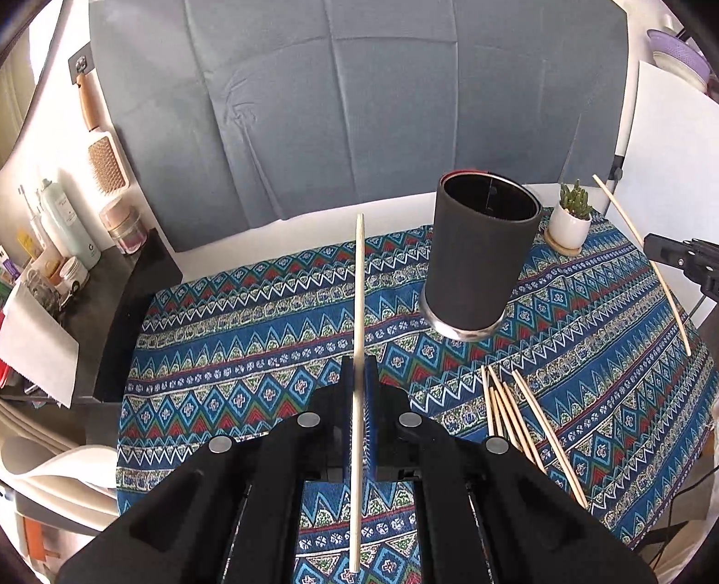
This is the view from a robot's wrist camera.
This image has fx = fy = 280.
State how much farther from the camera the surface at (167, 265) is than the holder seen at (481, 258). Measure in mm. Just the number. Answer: 238
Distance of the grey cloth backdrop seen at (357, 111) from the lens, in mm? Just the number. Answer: 383
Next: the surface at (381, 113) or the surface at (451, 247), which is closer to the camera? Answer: surface at (451, 247)
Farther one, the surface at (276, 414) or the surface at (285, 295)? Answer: surface at (285, 295)
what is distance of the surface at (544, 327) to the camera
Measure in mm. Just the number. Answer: 312
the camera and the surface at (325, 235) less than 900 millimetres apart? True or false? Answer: True
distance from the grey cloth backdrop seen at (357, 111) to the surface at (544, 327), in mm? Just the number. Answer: 419
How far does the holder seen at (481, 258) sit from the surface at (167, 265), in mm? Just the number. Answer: 546
